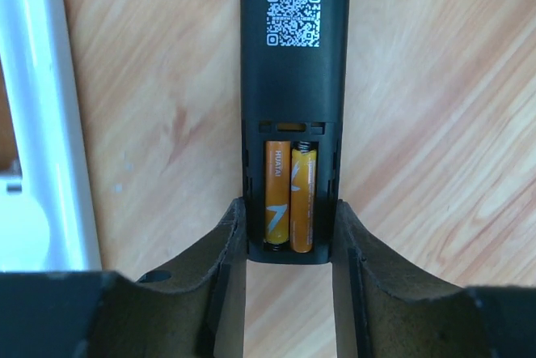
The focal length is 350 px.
Prompt: If you numbered the white remote seen at (46, 139) and the black remote control seen at (294, 58) from right to left, which would get number 1: the black remote control seen at (294, 58) or the white remote seen at (46, 139)?
Response: the black remote control

Prompt: Suppose a bug flipped the camera feed horizontally. Would the black remote control seen at (294, 58) then show up to the right or left of the white remote seen at (46, 139)?
Response: left

